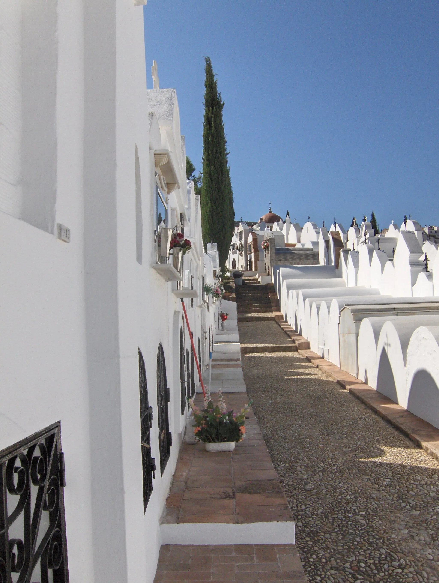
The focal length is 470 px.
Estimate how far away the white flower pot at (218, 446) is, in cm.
617.6
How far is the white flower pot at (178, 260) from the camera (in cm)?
520.7
